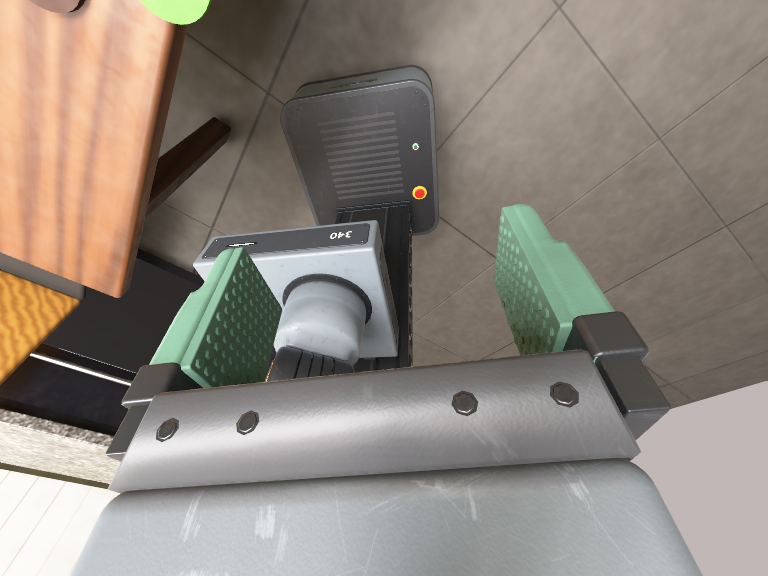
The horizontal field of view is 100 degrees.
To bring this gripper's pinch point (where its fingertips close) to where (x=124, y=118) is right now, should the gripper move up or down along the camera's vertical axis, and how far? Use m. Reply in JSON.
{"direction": "up", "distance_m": 0.244}

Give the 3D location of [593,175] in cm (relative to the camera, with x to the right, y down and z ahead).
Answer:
(82.2, -44.2, 126.8)

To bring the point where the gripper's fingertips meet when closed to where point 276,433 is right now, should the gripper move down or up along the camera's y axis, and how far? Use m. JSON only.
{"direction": "down", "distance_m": 0.038}

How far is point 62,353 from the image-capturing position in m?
1.233

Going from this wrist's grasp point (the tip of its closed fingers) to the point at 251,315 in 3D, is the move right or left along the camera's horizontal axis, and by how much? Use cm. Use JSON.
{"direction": "left", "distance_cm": 4.6}

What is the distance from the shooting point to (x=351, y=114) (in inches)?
36.64

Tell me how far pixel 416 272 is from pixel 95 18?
55.31 inches

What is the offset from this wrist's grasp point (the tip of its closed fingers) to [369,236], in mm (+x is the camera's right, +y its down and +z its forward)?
(-19, -70, 369)

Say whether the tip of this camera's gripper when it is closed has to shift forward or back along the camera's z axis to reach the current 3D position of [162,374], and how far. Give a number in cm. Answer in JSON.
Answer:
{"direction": "back", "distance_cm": 4.7}

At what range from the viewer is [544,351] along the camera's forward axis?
8.7 cm

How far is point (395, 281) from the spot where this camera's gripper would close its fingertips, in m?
0.714

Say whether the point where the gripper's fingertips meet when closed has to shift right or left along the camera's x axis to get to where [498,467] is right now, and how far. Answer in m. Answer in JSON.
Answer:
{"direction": "right", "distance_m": 0.022}

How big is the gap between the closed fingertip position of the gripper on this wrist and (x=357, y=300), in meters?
0.404

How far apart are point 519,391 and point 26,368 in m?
1.718

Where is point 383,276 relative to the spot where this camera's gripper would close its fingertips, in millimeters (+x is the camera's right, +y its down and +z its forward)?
(2, -10, 409)

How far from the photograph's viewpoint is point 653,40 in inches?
38.21

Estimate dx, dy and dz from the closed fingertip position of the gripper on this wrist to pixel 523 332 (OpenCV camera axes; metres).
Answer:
(0.048, 0.024, -0.027)

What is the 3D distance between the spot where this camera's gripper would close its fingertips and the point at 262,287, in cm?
4.8

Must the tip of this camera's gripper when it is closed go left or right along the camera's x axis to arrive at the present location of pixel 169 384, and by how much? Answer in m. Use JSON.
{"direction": "left", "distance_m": 0.052}

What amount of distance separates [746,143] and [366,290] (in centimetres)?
155.1
